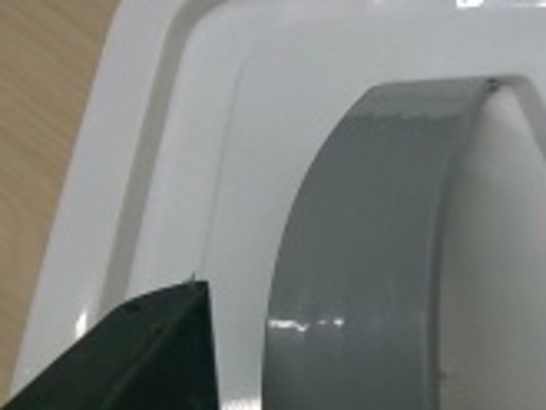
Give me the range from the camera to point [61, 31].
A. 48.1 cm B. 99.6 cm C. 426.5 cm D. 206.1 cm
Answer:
A
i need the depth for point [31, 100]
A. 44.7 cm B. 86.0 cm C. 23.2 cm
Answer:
A
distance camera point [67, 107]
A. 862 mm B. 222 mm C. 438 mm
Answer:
C
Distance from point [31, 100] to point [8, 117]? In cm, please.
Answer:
1.5 cm
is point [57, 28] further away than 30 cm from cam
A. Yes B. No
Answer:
A
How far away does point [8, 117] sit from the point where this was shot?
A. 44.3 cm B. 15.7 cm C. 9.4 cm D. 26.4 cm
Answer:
A
